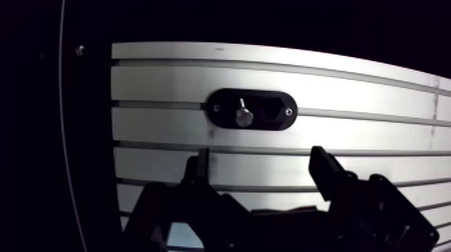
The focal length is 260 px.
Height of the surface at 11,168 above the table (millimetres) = 0
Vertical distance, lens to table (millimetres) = 295
